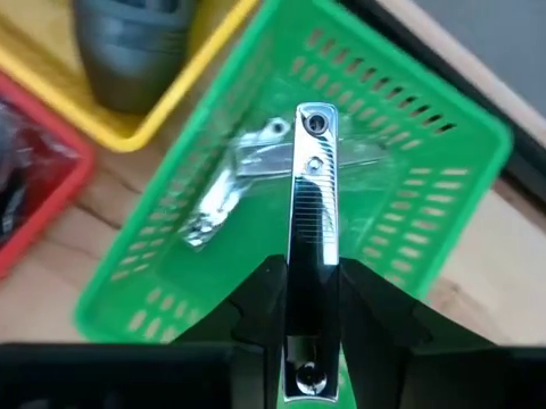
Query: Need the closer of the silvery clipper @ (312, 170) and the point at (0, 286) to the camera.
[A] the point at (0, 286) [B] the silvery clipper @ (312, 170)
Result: [B] the silvery clipper @ (312, 170)
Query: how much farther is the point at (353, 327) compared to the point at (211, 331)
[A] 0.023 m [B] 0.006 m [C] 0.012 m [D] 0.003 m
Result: [A] 0.023 m
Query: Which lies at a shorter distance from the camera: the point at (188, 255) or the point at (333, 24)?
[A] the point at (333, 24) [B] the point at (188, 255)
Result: [A] the point at (333, 24)
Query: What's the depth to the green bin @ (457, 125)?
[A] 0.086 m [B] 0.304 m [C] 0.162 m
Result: [C] 0.162 m
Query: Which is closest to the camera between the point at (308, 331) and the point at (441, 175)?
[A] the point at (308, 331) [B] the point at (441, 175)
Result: [A] the point at (308, 331)
